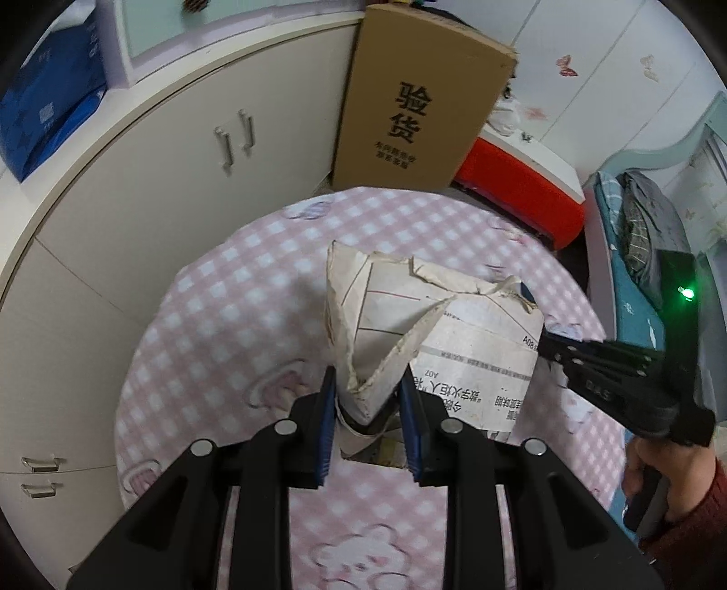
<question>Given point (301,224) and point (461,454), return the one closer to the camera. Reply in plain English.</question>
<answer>That's point (461,454).</answer>
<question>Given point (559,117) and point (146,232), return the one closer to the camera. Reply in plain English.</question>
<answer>That's point (146,232).</answer>
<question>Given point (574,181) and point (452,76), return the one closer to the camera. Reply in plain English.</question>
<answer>That's point (452,76).</answer>
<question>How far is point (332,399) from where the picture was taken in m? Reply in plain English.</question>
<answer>Looks like 0.097 m.</answer>
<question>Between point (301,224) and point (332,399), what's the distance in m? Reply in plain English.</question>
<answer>I'd say 0.189 m.</answer>
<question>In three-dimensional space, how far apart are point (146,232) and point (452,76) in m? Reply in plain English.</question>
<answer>Best guess: 0.817 m.</answer>
